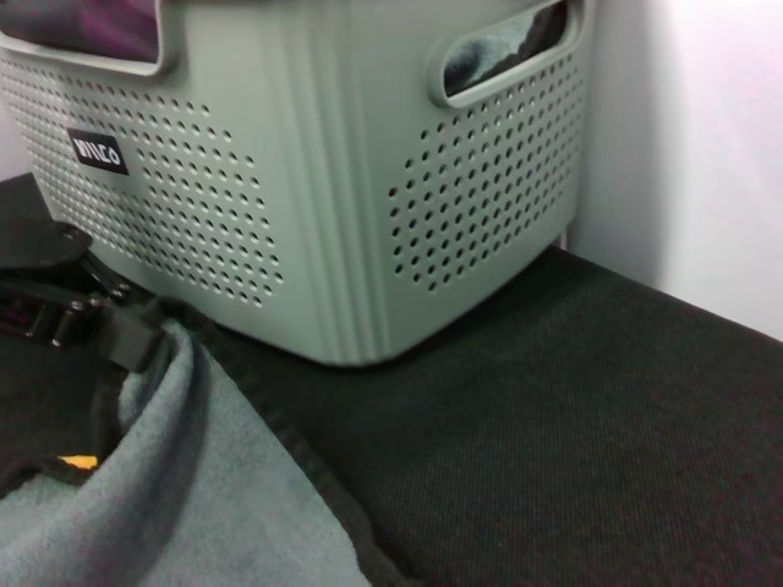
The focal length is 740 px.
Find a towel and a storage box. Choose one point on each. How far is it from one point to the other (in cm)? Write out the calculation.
Towel: pixel (184, 489), depth ≈ 29.9 cm
Storage box: pixel (343, 182), depth ≈ 30.3 cm
Offset in the image plane ≈ 13.9 cm
Depth offset = 30.3 - 29.9 = 0.4 cm
Total distance = √(offset in the image plane² + depth offset²) = √(13.9² + 0.4²) = 13.9 cm
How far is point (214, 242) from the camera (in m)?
0.367
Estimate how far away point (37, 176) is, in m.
0.497
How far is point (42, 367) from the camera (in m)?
0.397
